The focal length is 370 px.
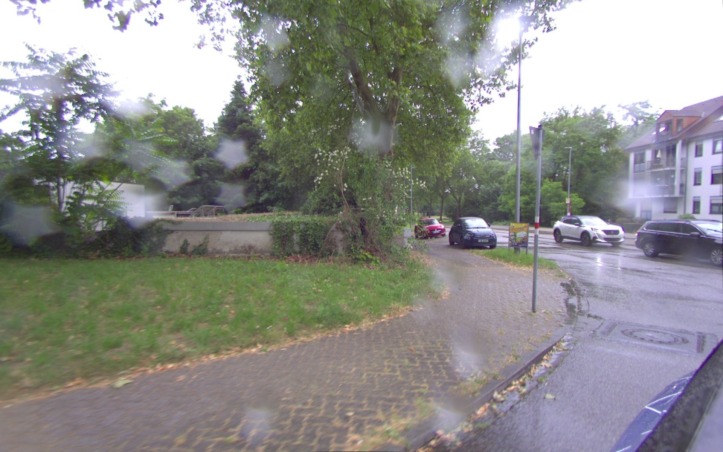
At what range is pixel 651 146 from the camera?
135 feet

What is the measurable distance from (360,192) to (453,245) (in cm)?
1050

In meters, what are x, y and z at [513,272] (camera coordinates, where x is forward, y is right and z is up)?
(10.22, 4.28, -1.33)

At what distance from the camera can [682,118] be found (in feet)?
127

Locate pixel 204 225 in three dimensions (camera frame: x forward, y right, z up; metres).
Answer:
(9.75, -3.97, -0.08)

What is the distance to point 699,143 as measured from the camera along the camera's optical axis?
3652 centimetres

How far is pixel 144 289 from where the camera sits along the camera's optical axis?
5.87 m

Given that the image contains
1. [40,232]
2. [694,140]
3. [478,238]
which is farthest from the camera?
[694,140]

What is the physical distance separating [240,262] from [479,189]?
67.0 meters

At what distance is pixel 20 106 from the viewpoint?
9.15 meters

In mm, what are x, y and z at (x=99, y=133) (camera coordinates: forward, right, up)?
(10458, -7199, 2362)

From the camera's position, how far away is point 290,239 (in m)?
9.71

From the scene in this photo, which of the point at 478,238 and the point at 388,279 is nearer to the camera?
the point at 388,279

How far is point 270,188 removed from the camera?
3621 centimetres

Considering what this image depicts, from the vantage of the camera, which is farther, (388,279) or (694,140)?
(694,140)

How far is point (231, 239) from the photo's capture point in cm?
980

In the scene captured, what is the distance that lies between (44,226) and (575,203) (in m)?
47.7

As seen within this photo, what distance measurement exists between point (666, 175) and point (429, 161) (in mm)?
30269

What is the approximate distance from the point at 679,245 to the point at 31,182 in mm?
20697

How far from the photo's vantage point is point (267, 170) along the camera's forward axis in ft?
121

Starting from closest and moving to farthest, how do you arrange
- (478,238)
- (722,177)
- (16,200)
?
(16,200), (478,238), (722,177)

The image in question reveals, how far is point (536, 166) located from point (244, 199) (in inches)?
1575
